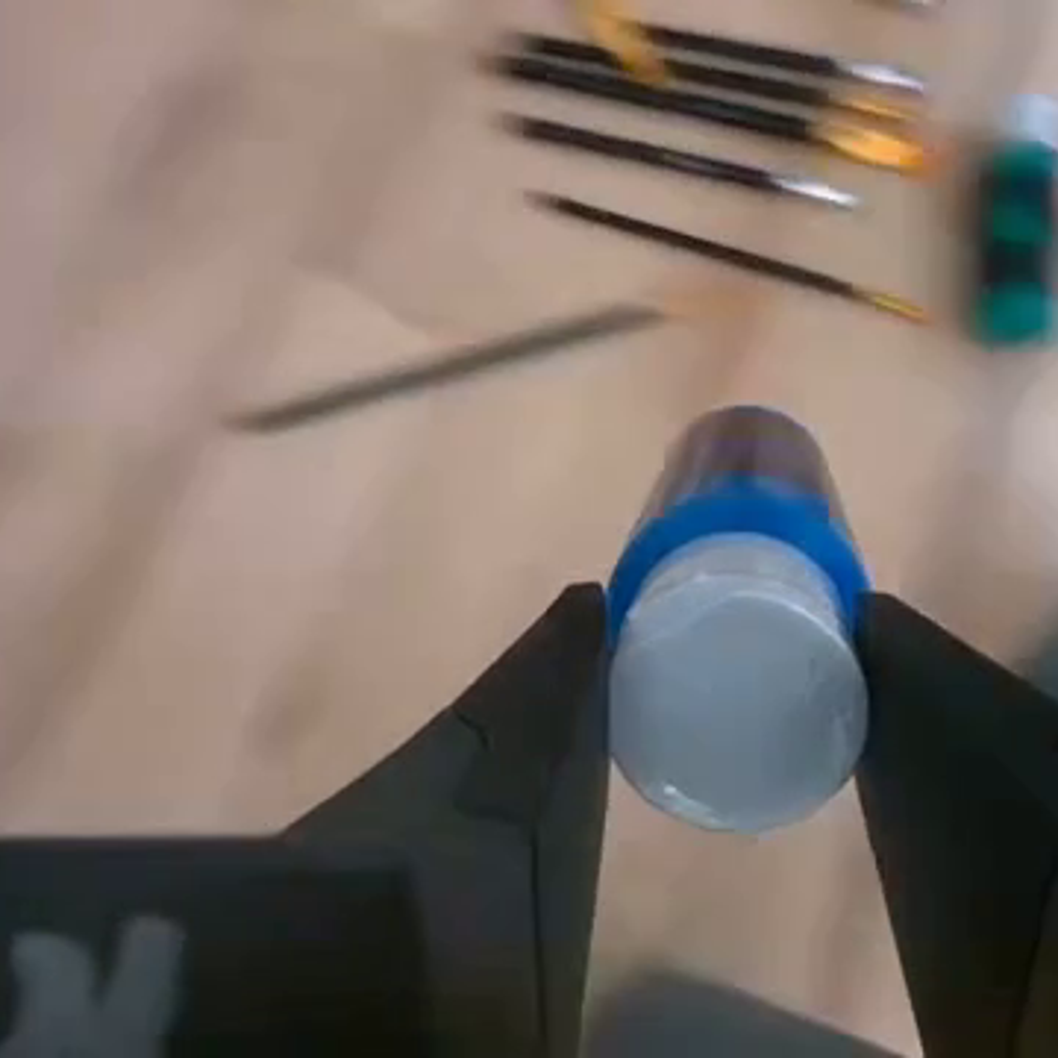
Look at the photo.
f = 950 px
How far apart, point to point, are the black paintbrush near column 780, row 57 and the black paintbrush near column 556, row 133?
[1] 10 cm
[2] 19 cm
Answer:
[1] 10 cm
